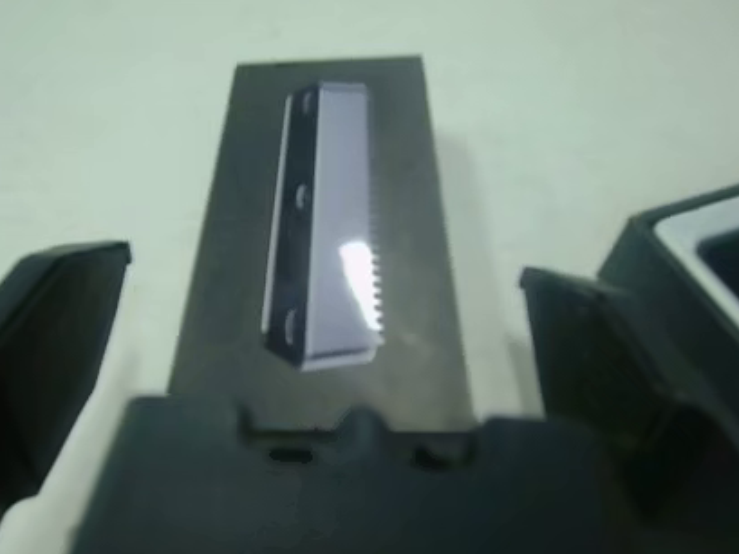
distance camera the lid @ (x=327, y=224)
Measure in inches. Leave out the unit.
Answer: 4.3
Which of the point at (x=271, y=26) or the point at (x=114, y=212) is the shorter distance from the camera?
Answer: point at (x=114, y=212)
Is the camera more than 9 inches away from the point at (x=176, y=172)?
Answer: no
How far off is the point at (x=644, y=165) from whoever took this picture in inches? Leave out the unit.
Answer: 6.5
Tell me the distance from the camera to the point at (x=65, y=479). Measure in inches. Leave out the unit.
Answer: 4.1
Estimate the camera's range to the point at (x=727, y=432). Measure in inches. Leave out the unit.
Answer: 2.6
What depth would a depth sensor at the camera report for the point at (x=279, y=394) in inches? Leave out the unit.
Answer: 3.3
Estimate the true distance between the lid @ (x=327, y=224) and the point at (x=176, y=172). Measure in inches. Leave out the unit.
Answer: 3.1
